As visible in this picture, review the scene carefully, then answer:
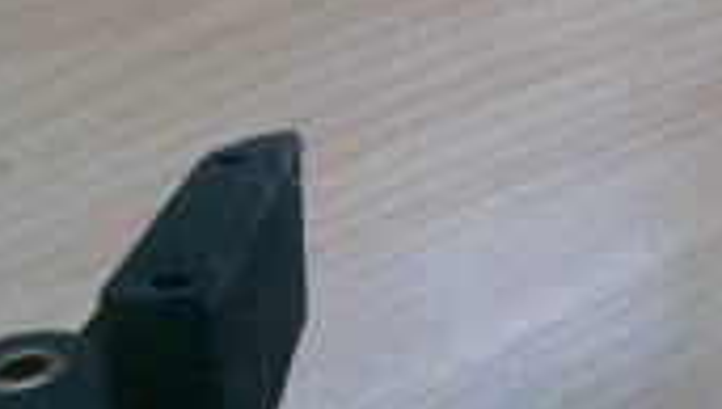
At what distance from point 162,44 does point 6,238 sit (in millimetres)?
53

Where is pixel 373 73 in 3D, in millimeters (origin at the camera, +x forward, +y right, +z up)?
(186, 3, 27)

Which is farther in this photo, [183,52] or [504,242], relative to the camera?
[183,52]

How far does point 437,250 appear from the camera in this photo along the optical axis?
15.9 cm

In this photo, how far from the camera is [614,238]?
159 mm

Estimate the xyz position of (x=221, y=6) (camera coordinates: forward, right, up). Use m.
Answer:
(0.201, -0.030, 0.044)

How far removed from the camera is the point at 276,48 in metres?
0.192

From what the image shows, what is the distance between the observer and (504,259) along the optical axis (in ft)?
0.516

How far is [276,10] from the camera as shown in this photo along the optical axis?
200 millimetres

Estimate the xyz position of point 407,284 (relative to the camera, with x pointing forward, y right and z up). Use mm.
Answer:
(155, 8, -13)

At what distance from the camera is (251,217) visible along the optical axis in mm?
83

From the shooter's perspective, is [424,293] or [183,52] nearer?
[424,293]

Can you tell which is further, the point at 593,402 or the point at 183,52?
the point at 183,52

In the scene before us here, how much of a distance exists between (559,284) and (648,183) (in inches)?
1.15

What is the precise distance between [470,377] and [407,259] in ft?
0.081

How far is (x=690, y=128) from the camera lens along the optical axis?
0.174m

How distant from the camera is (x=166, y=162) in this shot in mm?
174

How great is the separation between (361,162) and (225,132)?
0.027m

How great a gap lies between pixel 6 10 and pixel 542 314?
133 millimetres

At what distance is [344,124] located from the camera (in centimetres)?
17.8
